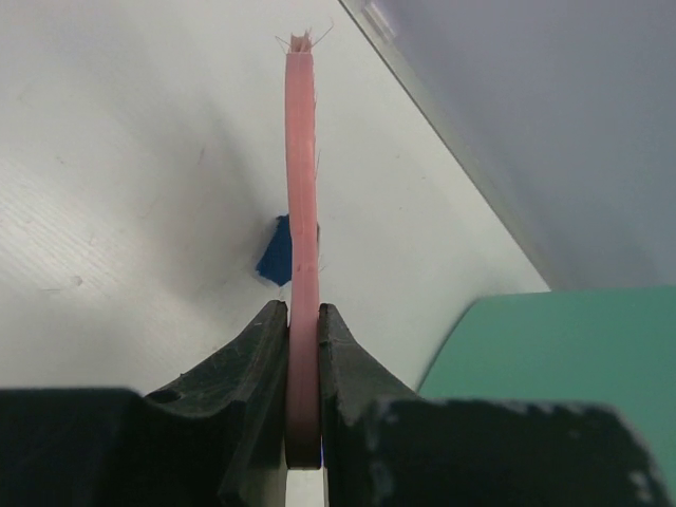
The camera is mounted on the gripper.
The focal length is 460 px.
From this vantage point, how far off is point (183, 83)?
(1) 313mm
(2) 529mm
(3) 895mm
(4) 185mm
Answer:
1
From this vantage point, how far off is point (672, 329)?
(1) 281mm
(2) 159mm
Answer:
1
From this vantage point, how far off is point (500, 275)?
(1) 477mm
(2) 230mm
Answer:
1
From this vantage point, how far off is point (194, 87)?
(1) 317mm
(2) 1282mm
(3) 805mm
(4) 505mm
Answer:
1
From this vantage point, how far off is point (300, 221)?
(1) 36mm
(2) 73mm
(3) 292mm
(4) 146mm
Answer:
4
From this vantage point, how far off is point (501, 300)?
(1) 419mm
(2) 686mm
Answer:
1
